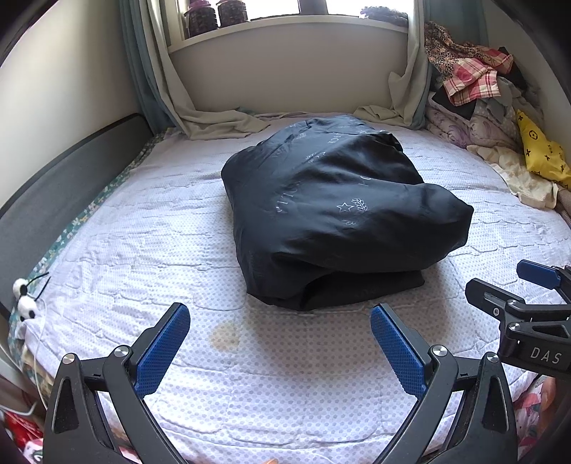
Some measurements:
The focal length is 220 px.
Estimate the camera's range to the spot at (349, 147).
245 millimeters
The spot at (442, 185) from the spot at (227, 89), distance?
978 millimeters
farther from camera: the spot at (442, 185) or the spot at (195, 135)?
The spot at (195, 135)
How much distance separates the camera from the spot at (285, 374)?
190 millimeters
